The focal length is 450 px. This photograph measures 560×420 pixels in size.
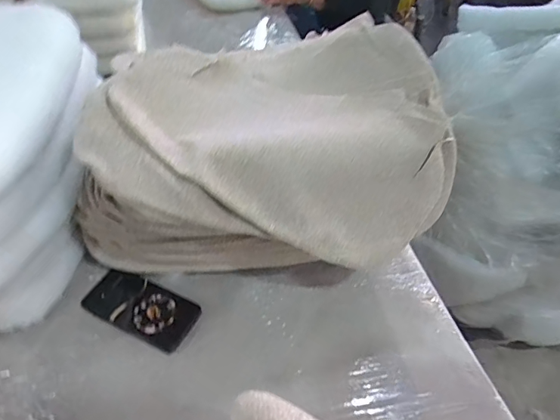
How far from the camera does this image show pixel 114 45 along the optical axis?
100.6cm

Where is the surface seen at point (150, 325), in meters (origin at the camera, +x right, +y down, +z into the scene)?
(-0.182, 0.162, 0.631)

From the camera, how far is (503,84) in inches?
44.90

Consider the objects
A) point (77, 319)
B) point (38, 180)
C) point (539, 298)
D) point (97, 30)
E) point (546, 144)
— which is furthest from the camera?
point (539, 298)

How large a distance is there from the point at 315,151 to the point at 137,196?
0.738 feet

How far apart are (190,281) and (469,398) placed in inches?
16.58

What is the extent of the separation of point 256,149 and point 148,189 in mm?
140

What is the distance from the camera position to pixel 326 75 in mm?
714

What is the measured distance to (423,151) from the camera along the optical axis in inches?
23.39

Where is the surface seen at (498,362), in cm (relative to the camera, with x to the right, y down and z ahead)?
(68.3, 47.6, 137.1)

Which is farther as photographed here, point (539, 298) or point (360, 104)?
point (539, 298)

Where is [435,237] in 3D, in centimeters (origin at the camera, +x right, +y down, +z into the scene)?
(44.4, 7.8, 125.6)

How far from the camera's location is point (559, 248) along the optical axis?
1142 millimetres

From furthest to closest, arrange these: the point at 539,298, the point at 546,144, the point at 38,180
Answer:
1. the point at 539,298
2. the point at 546,144
3. the point at 38,180

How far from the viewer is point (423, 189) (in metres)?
0.602

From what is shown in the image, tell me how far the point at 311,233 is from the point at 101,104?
12.21 inches

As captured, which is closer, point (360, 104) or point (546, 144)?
point (360, 104)

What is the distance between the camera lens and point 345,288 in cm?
67.6

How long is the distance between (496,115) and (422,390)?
0.850m

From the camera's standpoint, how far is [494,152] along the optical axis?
1187 mm

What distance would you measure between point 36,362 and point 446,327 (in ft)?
1.873

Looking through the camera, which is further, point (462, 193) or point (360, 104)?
point (462, 193)

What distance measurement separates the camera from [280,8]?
126.7 cm
